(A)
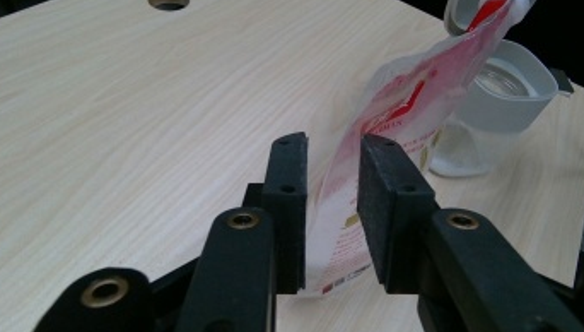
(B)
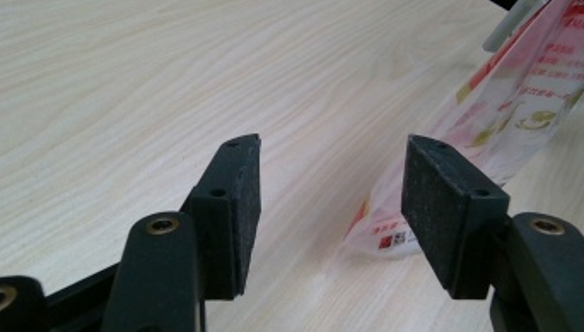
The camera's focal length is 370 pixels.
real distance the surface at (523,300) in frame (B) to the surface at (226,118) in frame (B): 23.2 centimetres
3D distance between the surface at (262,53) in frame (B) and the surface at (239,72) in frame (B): 3.5 centimetres
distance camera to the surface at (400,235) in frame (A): 8.1 centimetres
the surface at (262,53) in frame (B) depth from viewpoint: 32.9 centimetres
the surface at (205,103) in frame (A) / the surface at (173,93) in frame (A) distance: 3.4 centimetres
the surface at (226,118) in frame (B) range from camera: 27.3 centimetres
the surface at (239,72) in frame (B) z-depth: 30.7 centimetres
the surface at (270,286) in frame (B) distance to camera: 20.5 centimetres
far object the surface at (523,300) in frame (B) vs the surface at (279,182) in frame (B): The surface at (279,182) in frame (B)
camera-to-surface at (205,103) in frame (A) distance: 36.3 centimetres
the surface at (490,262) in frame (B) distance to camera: 7.9 centimetres
